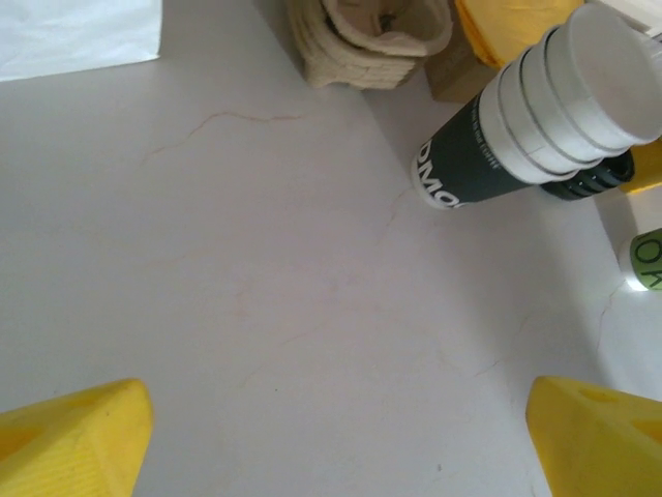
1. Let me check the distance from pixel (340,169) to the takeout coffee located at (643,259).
36.3 centimeters
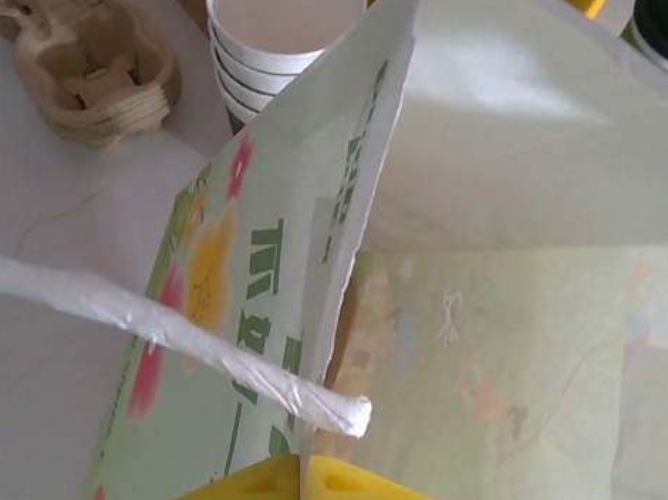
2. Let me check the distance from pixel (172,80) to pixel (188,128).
6.3 centimeters
